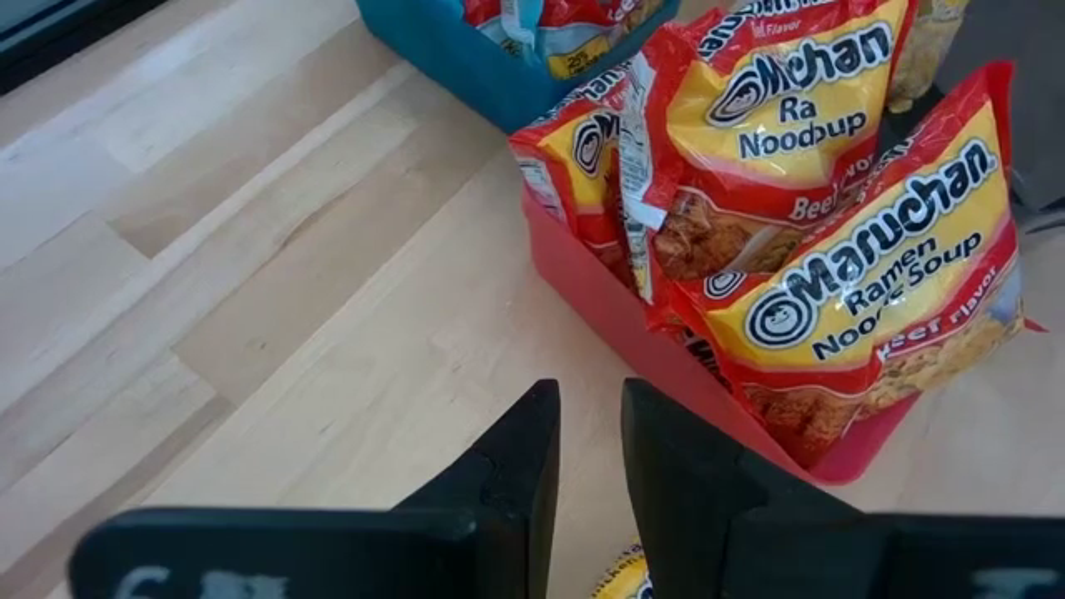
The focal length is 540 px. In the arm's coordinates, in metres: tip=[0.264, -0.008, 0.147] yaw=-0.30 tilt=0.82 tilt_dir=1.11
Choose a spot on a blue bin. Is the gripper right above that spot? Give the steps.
Blue bin: pixel (508, 90)
Going straight down, the gripper lands at: (505, 496)
Offset right in the picture ≈ -0.009 m
Offset up in the picture ≈ 0.205 m
Picture right, in the arm's axes = (cos(yaw), sin(yaw)) = (cos(-0.30), sin(-0.30)) = (0.955, -0.296)
Picture up, in the arm's axes = (-sin(yaw), cos(yaw)) = (0.296, 0.955)
Move = offset right * picture right + offset up * picture up = -0.009 * (0.955, -0.296) + 0.205 * (0.296, 0.955) = (0.052, 0.198) m
Goal = tip + move = (0.264, -0.008) + (0.052, 0.198) = (0.316, 0.190) m
Length of the move = sqrt(0.052^2 + 0.198^2) = 0.205 m
Lined up (within 0.02 m)? 0.205 >= 0.02, so no
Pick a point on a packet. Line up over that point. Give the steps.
Packet: pixel (841, 333)
Going straight down, the gripper lands at: (505, 496)
Offset right in the picture ≈ 0.101 m
Offset up in the picture ≈ 0.041 m
Picture right, in the arm's axes = (cos(yaw), sin(yaw)) = (cos(-0.30), sin(-0.30)) = (0.955, -0.296)
Picture up, in the arm's axes = (-sin(yaw), cos(yaw)) = (0.296, 0.955)
Move = offset right * picture right + offset up * picture up = 0.101 * (0.955, -0.296) + 0.041 * (0.296, 0.955) = (0.109, 0.009) m
Goal = tip + move = (0.264, -0.008) + (0.109, 0.009) = (0.373, 0.001) m
Length of the move = sqrt(0.109^2 + 0.009^2) = 0.109 m
Lined up before the move (within 0.02 m)? 0.109 >= 0.02, so no
